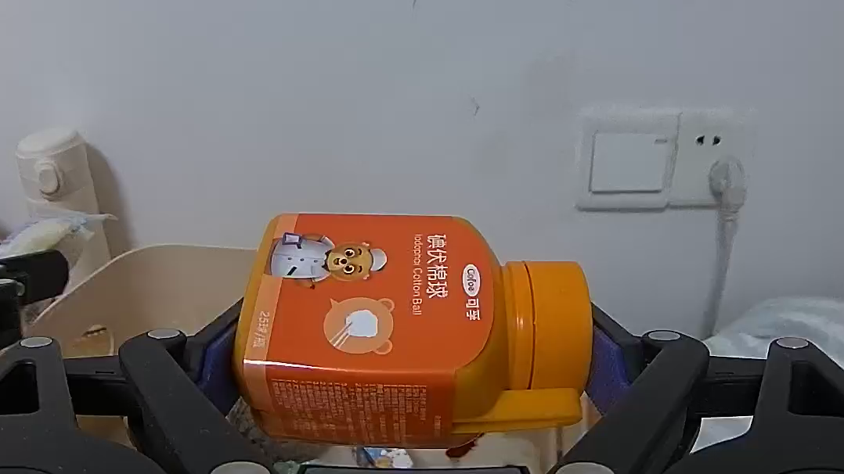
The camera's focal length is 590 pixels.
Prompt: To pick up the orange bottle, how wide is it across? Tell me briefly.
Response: Looks like 4.9 cm.

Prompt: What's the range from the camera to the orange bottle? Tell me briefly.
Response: Close to 10.8 cm.

